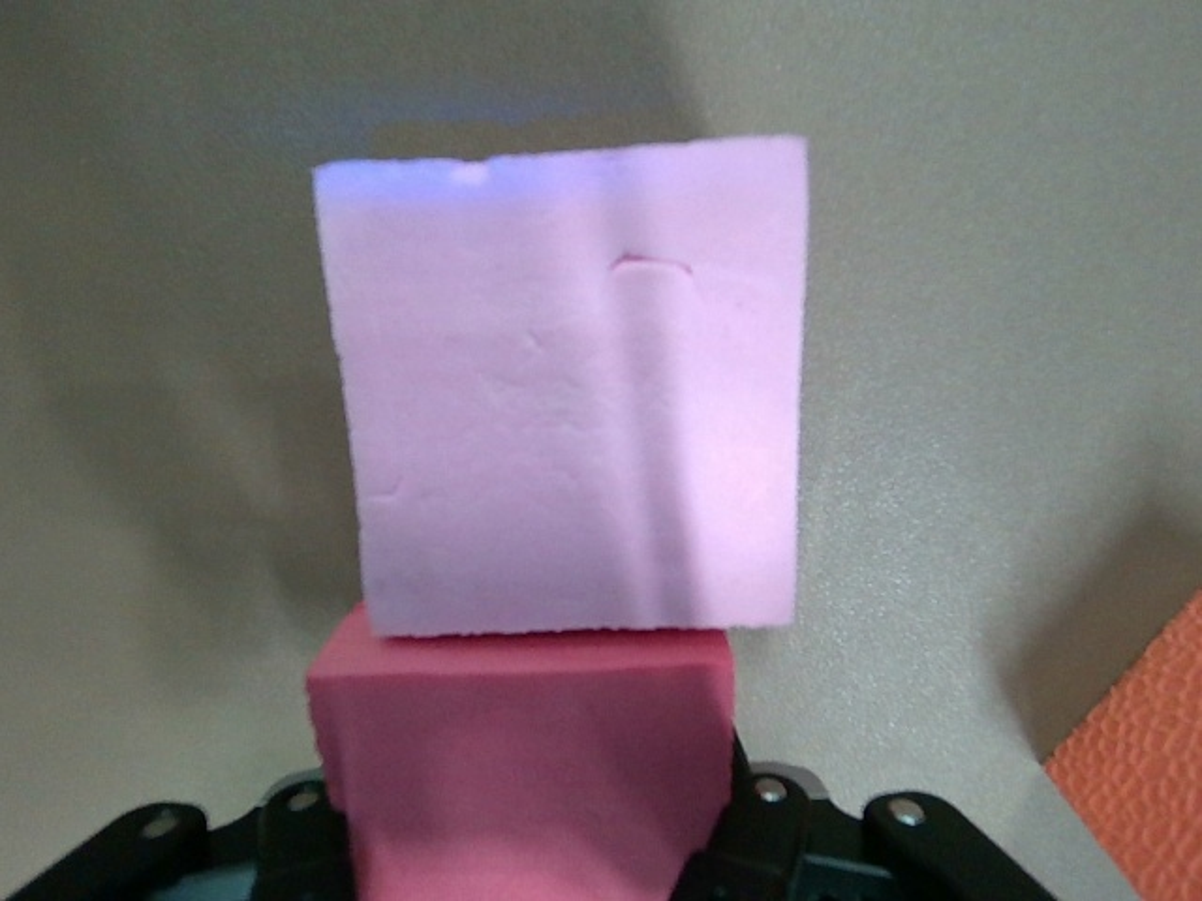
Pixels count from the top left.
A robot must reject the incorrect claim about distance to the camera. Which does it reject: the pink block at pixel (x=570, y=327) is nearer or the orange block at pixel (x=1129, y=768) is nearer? the orange block is nearer
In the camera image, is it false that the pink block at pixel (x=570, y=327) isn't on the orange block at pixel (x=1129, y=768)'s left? yes
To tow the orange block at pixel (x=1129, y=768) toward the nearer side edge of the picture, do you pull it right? yes
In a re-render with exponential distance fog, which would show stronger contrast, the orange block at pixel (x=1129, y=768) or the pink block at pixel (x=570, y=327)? the pink block
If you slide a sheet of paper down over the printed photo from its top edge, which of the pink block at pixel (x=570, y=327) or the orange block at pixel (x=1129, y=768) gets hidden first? the pink block
